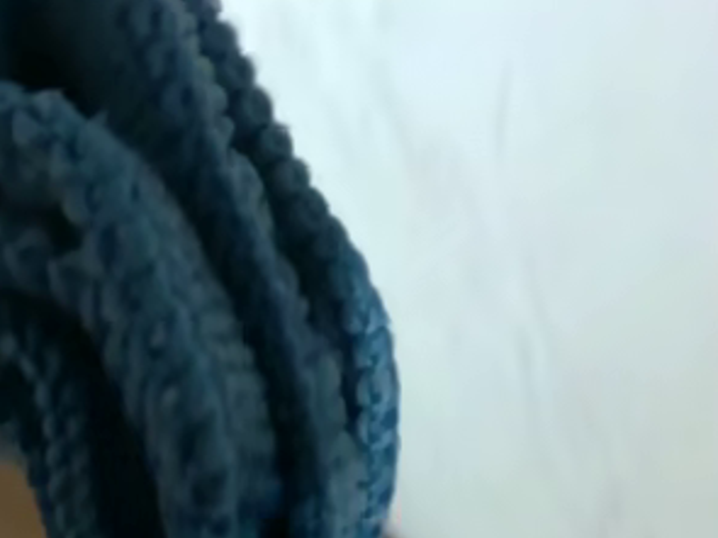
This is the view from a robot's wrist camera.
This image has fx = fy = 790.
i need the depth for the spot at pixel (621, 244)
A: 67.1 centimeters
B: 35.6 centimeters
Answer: B
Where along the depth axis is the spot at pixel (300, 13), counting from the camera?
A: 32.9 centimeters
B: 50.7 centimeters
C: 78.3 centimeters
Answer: A
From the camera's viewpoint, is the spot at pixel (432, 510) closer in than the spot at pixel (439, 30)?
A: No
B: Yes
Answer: A
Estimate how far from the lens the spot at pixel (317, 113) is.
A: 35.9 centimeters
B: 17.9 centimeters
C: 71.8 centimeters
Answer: A
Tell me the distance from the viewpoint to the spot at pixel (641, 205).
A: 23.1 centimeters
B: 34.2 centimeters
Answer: B
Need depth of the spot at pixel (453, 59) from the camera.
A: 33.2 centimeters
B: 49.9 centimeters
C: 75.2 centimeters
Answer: A
